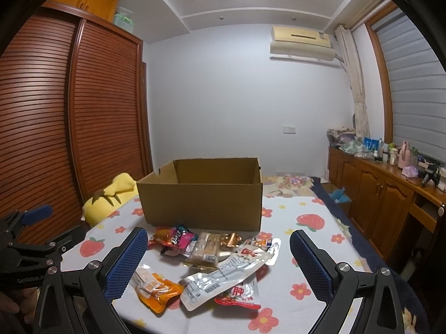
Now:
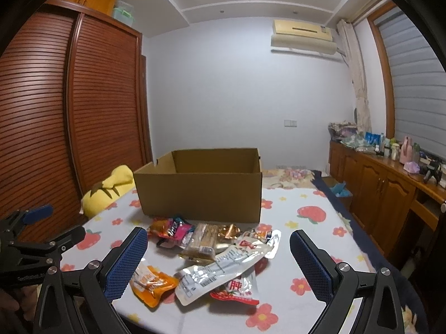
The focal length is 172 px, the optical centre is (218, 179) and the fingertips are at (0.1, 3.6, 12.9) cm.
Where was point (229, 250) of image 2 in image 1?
[231, 258]
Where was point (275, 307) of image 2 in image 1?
[275, 311]
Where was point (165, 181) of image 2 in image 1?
[167, 191]
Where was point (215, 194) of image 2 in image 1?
[217, 204]
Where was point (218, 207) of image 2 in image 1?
[220, 216]
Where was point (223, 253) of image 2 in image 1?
[226, 261]
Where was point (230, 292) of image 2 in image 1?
[233, 298]
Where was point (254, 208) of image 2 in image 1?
[255, 217]
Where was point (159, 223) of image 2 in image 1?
[162, 232]
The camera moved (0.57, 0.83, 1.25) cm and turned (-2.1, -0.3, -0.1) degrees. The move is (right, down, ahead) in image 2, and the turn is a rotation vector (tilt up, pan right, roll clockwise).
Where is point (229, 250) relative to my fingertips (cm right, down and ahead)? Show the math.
Same point in image 1: (231, 258)
Lens distortion: small
Corrected for the turn = (231, 258) rotated by (2.1, 0.3, 0.1) degrees = (232, 251)
Disparity in x = 232 - 229 = 3 px, too small to triangulate
Depth by eye ≈ 27.5 cm
Right of the camera ≈ 1.8 cm
Down from the camera ≈ 12.1 cm
Offset = (right, down, depth) - fingertips = (1.8, 12.1, 27.5) - (0.1, 3.6, 12.9) = (1.7, 8.5, 14.6) cm
Is that point where the fingertips would close? no
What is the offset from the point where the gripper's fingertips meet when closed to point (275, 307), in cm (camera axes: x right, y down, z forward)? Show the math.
Same point in image 1: (275, 311)
Lens distortion: too large to triangulate
Depth by eye ≈ 17.9 cm
Right of the camera ≈ 7.8 cm
Down from the camera ≈ 17.7 cm
Offset = (right, down, depth) - fingertips = (7.8, 17.7, 17.9) - (0.1, 3.6, 12.9) = (7.7, 14.1, 5.0) cm
Is that point where the fingertips would close? no
